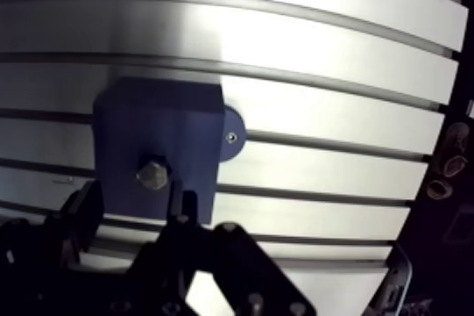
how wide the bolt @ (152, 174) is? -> 17 mm
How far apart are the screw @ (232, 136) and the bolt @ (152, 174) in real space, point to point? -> 83 mm
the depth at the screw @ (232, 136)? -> 249 mm
